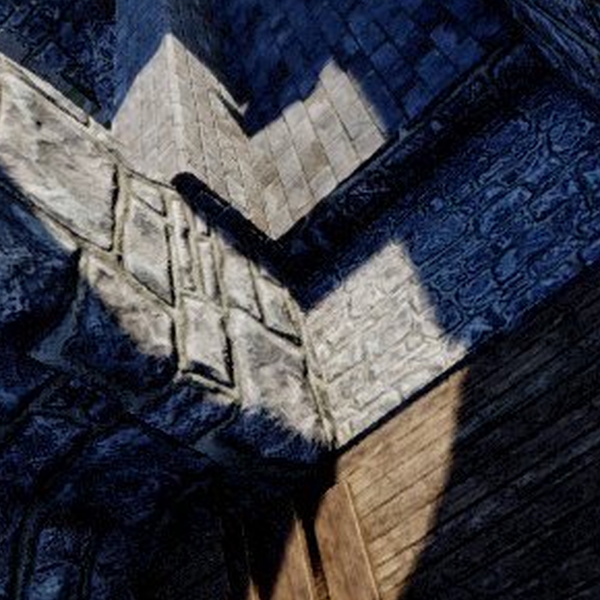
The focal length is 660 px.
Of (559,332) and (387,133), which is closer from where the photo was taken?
(559,332)

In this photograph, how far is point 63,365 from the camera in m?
3.60

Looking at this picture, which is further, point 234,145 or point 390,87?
point 234,145

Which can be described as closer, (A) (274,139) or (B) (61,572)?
(B) (61,572)

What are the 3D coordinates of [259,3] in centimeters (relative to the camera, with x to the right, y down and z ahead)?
(-47, -399, 984)

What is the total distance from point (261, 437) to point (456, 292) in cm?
179

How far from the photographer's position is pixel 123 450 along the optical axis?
444cm

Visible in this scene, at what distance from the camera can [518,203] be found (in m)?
4.88

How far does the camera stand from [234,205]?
19.1ft

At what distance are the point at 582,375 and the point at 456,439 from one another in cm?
89

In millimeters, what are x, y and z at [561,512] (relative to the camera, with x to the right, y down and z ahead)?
(1431, 1157, 3353)

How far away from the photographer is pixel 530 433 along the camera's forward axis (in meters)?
3.76

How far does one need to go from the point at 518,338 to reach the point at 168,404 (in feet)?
7.32

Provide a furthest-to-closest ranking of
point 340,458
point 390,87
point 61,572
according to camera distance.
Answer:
1. point 390,87
2. point 340,458
3. point 61,572

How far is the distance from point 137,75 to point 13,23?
25.1 feet

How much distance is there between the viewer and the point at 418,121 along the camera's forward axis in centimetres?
560

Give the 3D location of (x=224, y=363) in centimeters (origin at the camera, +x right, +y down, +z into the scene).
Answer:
(-46, 42, 426)

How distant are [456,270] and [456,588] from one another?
2366 millimetres

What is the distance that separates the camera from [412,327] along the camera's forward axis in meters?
4.96

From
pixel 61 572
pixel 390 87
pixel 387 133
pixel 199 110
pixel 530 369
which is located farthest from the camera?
pixel 199 110

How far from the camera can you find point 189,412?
13.0ft

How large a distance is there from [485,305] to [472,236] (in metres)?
0.68

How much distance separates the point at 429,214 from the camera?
218 inches
